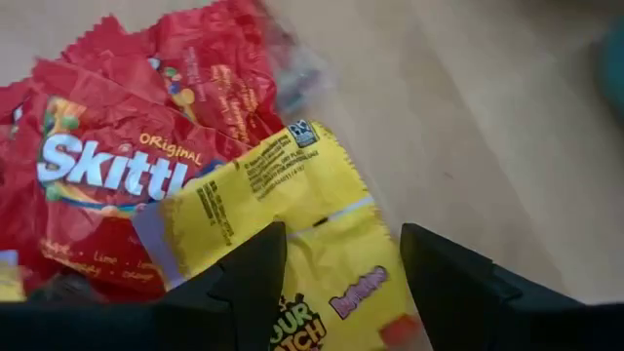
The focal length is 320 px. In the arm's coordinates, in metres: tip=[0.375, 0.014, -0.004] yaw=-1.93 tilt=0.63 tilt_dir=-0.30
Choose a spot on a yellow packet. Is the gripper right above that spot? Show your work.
Yellow packet: pixel (292, 234)
Going straight down, the gripper lands at: (342, 230)
Offset right in the picture ≈ -0.016 m
Offset up in the picture ≈ -0.003 m
Picture right, in the arm's axes = (cos(yaw), sin(yaw)) = (cos(-1.93), sin(-1.93)) = (-0.352, -0.936)
Picture up, in the arm's axes = (-sin(yaw), cos(yaw)) = (0.936, -0.352)
Move = offset right * picture right + offset up * picture up = -0.016 * (-0.352, -0.936) + (-0.003) * (0.936, -0.352) = (0.003, 0.016) m
Target = tip + move = (0.375, 0.014) + (0.003, 0.016) = (0.378, 0.030) m
Distance to move = sqrt(0.003^2 + 0.016^2) = 0.016 m
Lined up (within 0.02 m)? 0.016 < 0.02, so yes
